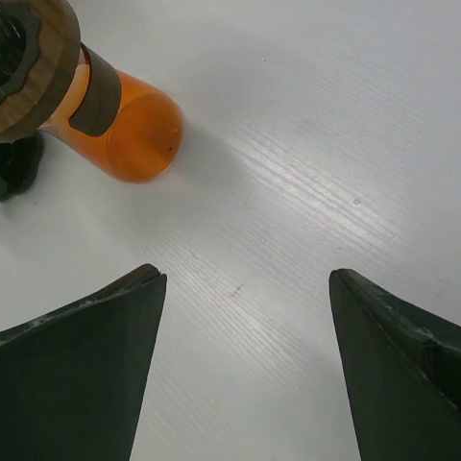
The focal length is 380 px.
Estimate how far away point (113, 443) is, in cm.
9.9
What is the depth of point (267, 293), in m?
0.29
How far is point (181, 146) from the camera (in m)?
0.33
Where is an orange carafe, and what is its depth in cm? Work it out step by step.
Location: (140, 144)
Edges: (95, 164), (140, 81)
Apparent size = sqrt((140 - 95)^2 + (164 - 81)^2) = 94 px
Real size ≈ 7.4 cm
Depth = focal length * real size / apparent size = 380 * 7.4 / 94 = 29.9 cm
